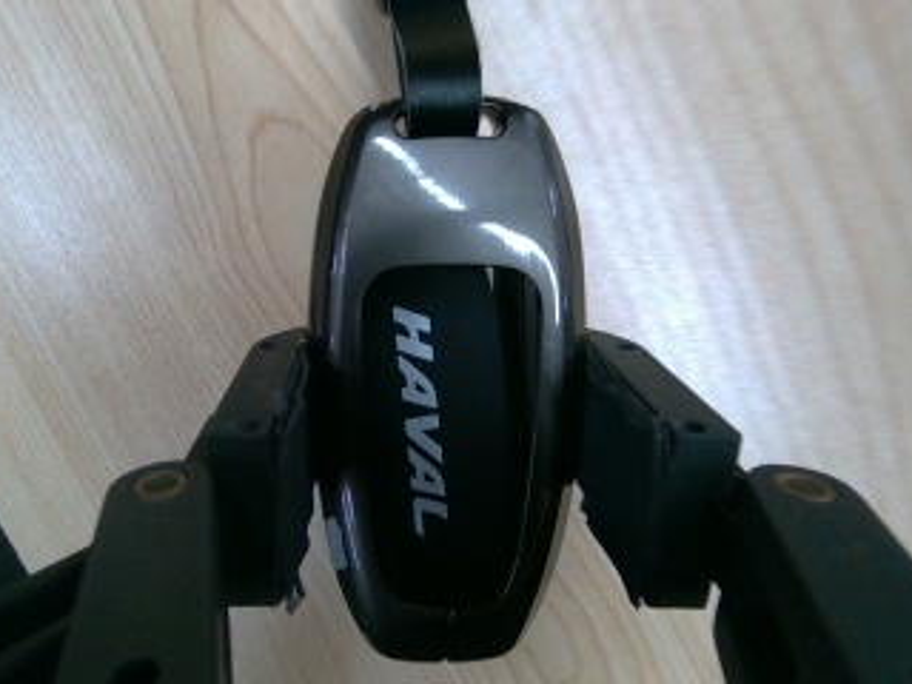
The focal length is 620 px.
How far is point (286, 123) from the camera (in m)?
0.126
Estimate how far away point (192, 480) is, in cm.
6.7
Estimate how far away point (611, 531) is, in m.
0.079
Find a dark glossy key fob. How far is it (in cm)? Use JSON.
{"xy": [446, 289], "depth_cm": 7.6}
